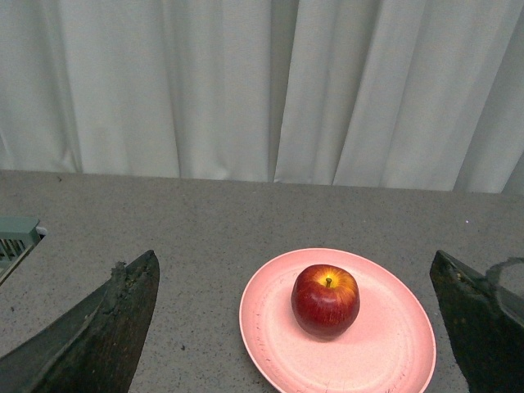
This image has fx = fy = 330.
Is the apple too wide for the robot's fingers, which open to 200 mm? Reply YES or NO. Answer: NO
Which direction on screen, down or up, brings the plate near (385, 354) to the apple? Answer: up
